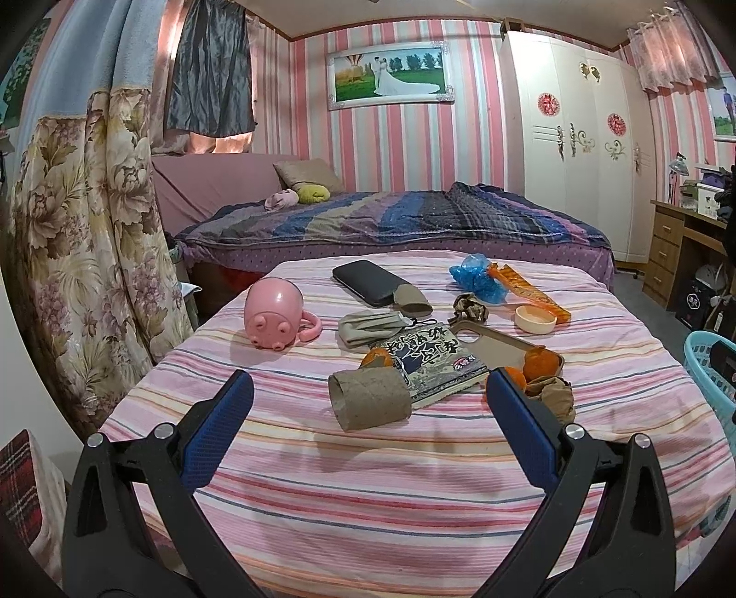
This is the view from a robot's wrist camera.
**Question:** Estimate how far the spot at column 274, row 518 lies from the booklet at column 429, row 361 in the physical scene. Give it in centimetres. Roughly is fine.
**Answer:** 21 centimetres

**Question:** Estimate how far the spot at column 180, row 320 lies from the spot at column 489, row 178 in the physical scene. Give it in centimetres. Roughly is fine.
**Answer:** 291 centimetres

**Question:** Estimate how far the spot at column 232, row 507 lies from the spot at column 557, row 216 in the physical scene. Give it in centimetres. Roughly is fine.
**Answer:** 148 centimetres

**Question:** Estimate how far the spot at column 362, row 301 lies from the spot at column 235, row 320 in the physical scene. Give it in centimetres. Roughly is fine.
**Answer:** 20 centimetres

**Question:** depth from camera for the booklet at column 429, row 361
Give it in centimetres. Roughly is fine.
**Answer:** 29 centimetres

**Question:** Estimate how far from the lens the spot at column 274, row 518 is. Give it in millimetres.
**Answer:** 139 millimetres

